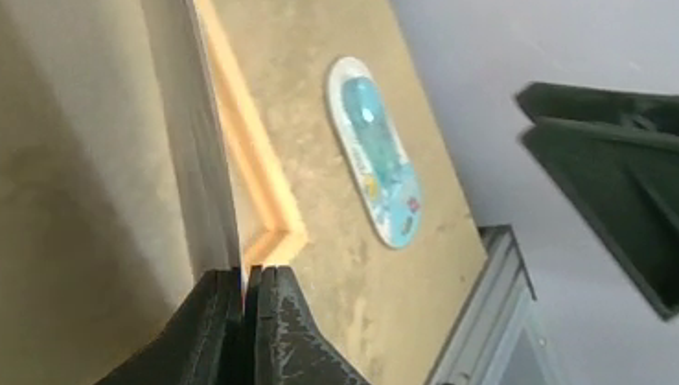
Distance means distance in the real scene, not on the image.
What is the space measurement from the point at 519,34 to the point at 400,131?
135 mm

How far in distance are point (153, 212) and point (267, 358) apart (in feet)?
1.214

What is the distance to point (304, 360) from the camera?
0.097m

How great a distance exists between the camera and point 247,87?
1.635 ft

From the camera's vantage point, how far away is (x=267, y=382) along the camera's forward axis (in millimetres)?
90

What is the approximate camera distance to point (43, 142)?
0.396 meters

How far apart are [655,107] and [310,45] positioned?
0.292m

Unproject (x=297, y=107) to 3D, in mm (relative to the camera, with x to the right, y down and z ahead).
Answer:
(-32, -62, 572)

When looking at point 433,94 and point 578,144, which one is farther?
point 433,94

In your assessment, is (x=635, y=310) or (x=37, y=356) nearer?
(x=37, y=356)

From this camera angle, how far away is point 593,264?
0.816m

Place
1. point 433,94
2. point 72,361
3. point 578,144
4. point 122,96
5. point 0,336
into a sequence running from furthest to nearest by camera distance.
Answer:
point 433,94, point 122,96, point 72,361, point 0,336, point 578,144

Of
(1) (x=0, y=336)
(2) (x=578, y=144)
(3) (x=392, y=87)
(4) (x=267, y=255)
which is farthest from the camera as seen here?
(3) (x=392, y=87)

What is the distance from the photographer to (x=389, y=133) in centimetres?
65.0

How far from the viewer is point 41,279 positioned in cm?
39.1

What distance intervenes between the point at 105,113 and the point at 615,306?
598mm

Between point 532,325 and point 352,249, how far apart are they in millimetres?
336

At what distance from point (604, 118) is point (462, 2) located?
36.4cm

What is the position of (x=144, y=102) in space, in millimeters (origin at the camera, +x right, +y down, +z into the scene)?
(-114, -53, 453)

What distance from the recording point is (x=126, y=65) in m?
0.443

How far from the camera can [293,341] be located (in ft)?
0.337

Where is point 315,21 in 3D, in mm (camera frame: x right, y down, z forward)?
(-19, -130, 596)
